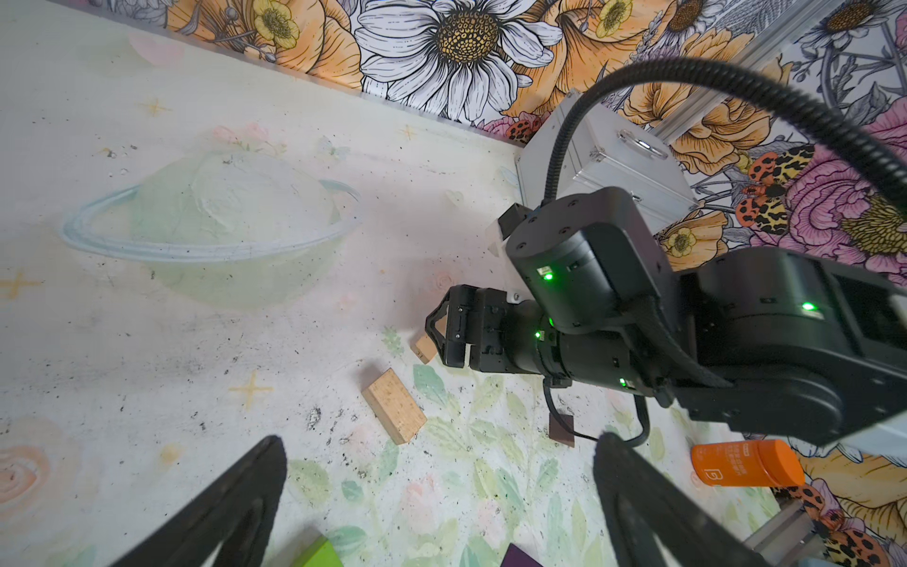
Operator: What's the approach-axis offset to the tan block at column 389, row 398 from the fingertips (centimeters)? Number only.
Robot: 16.0
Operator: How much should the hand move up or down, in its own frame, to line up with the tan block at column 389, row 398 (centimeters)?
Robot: 14.7 down
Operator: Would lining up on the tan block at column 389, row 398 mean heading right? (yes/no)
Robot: No.
